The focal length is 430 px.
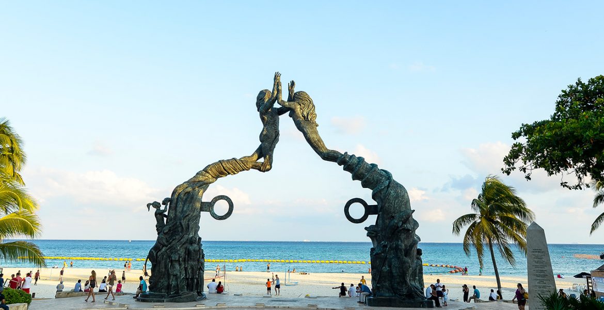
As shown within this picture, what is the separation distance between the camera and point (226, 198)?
17266mm

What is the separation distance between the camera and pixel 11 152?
16.2m

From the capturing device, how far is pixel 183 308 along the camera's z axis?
14.1 meters

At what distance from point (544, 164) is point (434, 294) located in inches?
256

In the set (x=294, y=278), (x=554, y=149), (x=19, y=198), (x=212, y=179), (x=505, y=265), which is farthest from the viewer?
(x=505, y=265)

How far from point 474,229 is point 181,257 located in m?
15.2

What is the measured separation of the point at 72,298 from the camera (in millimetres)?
18062

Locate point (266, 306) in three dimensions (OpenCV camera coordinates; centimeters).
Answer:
(-125, 526, 1494)

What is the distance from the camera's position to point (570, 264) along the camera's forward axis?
257 feet

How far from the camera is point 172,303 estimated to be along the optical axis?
15.3 meters

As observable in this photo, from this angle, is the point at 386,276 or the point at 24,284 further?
the point at 24,284

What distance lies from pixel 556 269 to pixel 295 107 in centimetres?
6590

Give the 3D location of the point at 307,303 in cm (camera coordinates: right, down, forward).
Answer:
(22, 548, 1583)

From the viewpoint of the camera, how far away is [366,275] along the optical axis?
166 ft

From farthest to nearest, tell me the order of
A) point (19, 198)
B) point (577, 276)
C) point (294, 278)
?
1. point (294, 278)
2. point (577, 276)
3. point (19, 198)

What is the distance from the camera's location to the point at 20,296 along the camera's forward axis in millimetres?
13656

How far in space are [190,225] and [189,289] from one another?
2.38 meters

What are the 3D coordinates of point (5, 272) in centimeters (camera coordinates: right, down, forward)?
(-3352, 1327, 4844)

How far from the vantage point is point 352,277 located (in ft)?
151

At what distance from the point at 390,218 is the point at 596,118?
274 inches

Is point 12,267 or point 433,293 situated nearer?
point 433,293

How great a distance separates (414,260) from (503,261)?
72167 millimetres

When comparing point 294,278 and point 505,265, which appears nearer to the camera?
point 294,278
